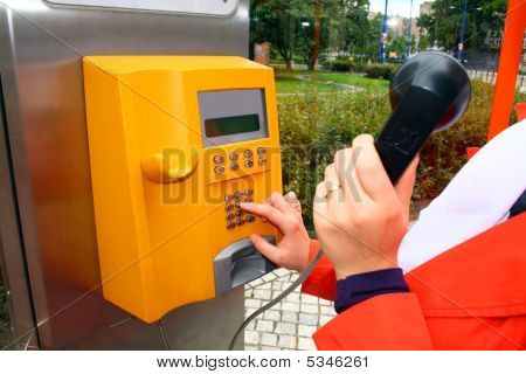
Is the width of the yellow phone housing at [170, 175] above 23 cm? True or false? True
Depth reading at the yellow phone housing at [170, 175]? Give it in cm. About 103 cm
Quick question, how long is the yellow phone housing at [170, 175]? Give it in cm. About 41 cm
